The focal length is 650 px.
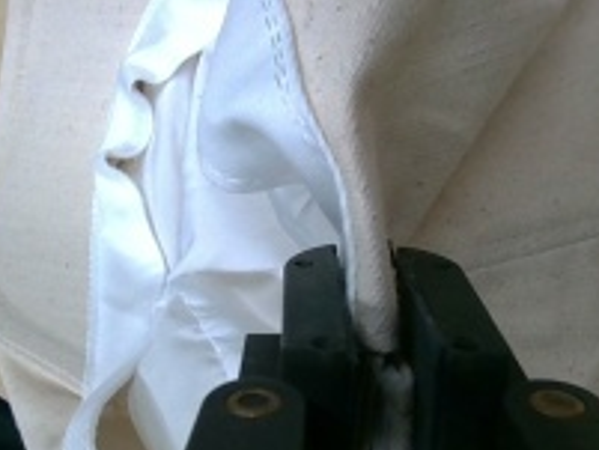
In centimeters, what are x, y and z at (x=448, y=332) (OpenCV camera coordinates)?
(1.8, 1.3, 7.8)

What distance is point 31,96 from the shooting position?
28.6 cm

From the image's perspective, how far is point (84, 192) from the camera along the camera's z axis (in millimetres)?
266

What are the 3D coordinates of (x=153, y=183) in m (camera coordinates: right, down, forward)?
(-0.052, -0.015, 0.233)

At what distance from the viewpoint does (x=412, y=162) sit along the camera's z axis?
0.412 ft

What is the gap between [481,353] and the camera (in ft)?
0.241

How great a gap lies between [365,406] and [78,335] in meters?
0.198

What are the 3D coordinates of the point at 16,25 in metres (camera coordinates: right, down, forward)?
(-0.125, -0.088, 0.292)

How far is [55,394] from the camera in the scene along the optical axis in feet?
0.840

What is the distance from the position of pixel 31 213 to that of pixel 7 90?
0.191 ft

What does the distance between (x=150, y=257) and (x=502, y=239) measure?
126mm

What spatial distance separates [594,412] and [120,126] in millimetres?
210

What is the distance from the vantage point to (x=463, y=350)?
75 millimetres

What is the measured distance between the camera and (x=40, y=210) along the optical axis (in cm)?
27.8

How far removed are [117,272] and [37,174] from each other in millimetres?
75

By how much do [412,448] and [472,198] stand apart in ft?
0.270

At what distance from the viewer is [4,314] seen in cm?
27.8

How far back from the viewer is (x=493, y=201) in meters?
0.156
